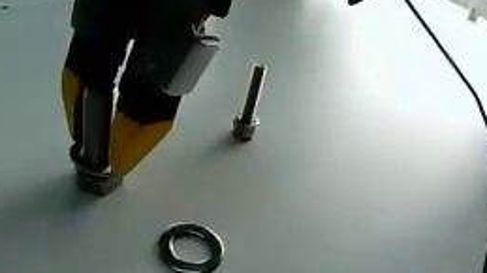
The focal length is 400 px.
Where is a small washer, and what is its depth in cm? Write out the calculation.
Location: (192, 230)
Endpoints: (158, 249), (222, 249)
Size in the image = 222 - 158 = 64 px
True size ≈ 3.5 cm
Distance = focal length · true size / size in the image = 400 · 3.5 / 64 = 21.9 cm
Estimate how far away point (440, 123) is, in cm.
43.8
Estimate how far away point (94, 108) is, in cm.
20.9
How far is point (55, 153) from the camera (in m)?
0.257
